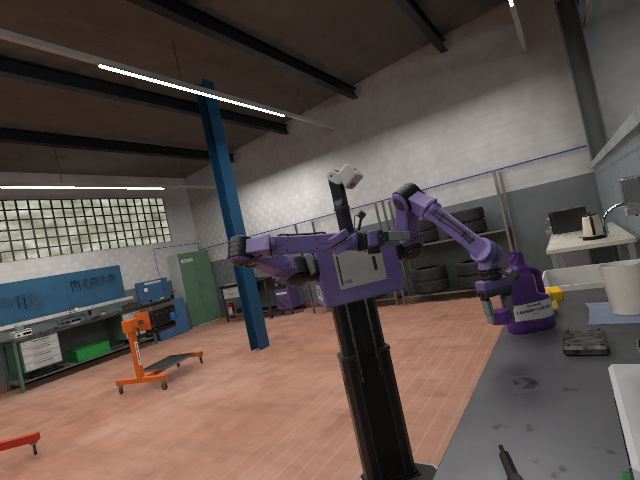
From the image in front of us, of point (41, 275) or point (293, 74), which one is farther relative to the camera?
point (41, 275)

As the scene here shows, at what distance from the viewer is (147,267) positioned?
923.2 centimetres

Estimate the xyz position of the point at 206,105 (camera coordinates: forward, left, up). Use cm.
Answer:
(587.5, 176.7, 209.4)

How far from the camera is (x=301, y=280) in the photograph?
1.462 m

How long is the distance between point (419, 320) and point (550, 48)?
4.559m

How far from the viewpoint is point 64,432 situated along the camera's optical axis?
395.2 centimetres

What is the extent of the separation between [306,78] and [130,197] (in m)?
5.588

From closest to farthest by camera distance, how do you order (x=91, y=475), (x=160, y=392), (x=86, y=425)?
(x=91, y=475) → (x=86, y=425) → (x=160, y=392)

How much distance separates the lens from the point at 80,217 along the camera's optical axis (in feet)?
27.018

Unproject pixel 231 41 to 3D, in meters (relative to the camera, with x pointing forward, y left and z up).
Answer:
(4.698, 1.102, 2.471)

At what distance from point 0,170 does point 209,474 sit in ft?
24.856

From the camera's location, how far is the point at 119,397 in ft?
15.739

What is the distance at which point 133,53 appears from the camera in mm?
4853

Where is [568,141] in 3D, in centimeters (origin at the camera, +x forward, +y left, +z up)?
(571.4, -376.3, 149.1)

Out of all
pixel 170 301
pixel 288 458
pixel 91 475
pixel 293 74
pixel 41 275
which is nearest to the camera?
pixel 288 458

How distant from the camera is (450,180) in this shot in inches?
264.14

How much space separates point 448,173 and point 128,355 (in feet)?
23.476

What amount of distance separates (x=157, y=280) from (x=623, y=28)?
994.5cm

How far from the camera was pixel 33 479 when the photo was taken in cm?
302.2

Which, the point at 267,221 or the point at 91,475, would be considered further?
the point at 267,221

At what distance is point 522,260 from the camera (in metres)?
1.350

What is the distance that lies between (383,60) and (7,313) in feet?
26.960
